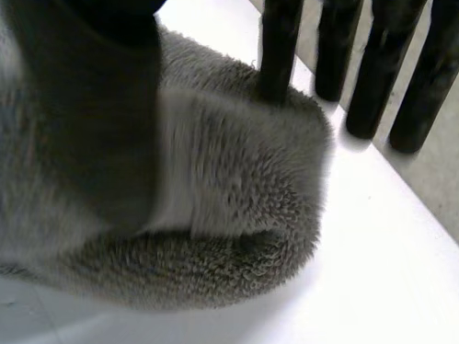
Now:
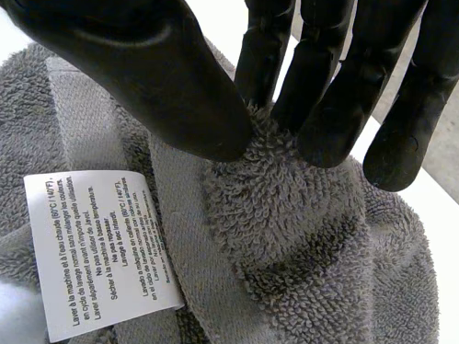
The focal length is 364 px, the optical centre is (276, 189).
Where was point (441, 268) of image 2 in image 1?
[383, 272]
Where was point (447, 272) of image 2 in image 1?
[390, 278]
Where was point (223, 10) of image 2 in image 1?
out of view
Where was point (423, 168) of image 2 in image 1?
[398, 174]
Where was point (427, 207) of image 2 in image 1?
[387, 210]
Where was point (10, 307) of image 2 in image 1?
out of view
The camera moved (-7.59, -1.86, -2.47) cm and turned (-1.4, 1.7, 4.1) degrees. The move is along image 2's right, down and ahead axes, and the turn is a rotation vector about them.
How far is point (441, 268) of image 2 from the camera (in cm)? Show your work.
In image 1: (383, 272)
Lens distortion: small
With the camera's turn undone = (383, 272) rotated by (1.4, -1.7, -4.1) degrees = (376, 255)
Disparity in x = 376 - 441 = -65 px
Pixels from centre = 376 - 276 = 100 px
Depth = (focal length * move right - pixels from centre * move ahead) / disparity = (364 * (-7.59) - 100 * (-2.47)) / (-65) = (-2762.76 - (-247)) / (-65) = -2515.76 / (-65) = 38.7 cm
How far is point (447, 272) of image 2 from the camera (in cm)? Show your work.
In image 1: (390, 278)
Lens distortion: small
With the camera's turn undone = (390, 278) rotated by (1.4, -1.7, -4.1) degrees = (383, 260)
Disparity in x = 383 - 447 = -64 px
Pixels from centre = 383 - 276 = 107 px
Depth = (focal length * move right - pixels from centre * move ahead) / disparity = (364 * (-7.59) - 107 * (-2.47)) / (-64) = (-2762.76 - (-264.29)) / (-64) = -2498.47 / (-64) = 39.0 cm
